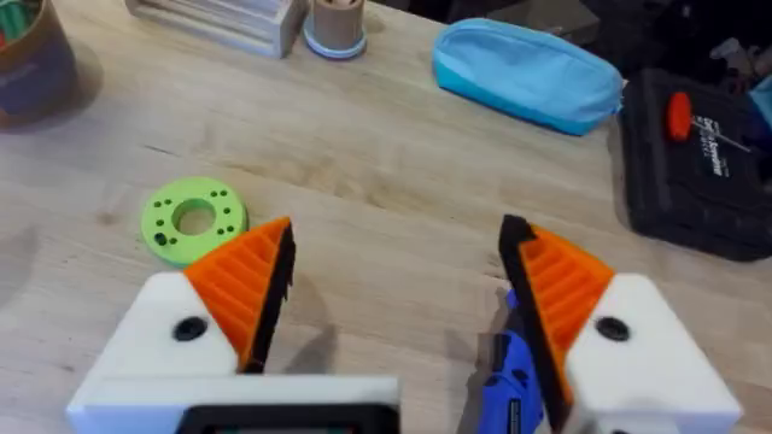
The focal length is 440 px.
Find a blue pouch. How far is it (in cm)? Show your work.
Pixel: (530, 72)
Edges: (435, 42), (620, 104)
Size in pixels = √((620 - 435)² + (104 - 42)²) = 195 px
True size ≈ 24.1 cm
Depth = focal length · true size / size in pixels = 440 · 24.1 / 195 = 54.4 cm
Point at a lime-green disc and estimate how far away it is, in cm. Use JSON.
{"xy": [193, 217], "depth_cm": 41.9}
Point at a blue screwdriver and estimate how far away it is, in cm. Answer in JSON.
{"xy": [513, 374], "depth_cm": 38.7}
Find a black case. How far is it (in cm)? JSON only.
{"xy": [699, 157], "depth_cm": 51.6}
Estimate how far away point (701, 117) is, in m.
0.551
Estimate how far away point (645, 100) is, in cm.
55.3
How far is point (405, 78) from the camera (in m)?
0.560
